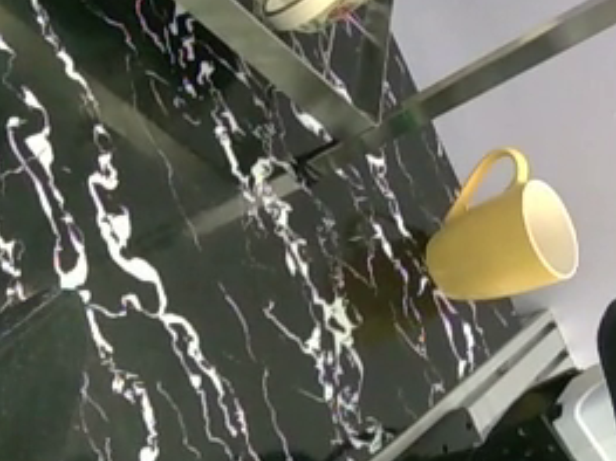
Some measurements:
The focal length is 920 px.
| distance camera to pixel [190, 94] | 23.9 in |
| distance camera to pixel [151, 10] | 23.8 in |
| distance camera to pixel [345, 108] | 23.9 in |
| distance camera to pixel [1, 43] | 20.0 in |
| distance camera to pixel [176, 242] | 21.8 in |
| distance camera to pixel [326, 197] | 26.7 in |
